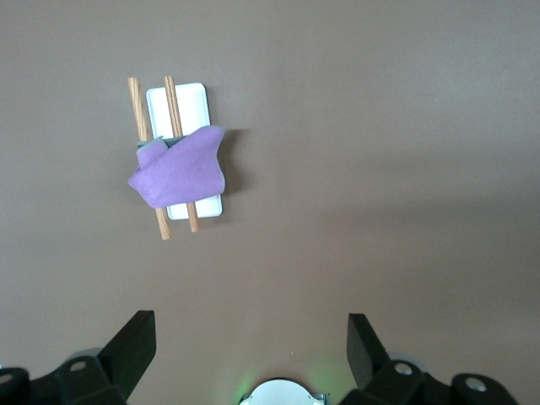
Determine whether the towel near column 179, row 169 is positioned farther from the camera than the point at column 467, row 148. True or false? False
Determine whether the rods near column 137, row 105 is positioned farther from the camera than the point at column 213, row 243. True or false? False
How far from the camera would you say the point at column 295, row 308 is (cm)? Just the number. 65.8
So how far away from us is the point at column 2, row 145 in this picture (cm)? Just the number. 61.9
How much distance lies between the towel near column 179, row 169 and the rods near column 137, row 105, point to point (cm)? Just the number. 10.6
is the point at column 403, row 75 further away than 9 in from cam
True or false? True
